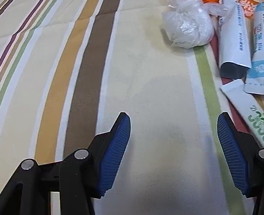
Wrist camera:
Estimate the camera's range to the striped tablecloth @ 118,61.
20.1cm.
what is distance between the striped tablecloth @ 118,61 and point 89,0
16.8cm.
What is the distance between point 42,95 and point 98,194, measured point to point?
15.5cm.
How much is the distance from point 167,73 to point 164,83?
1.2cm.
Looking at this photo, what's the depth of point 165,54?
19.5cm.
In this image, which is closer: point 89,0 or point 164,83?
Point 164,83.
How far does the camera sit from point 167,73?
18.2cm.
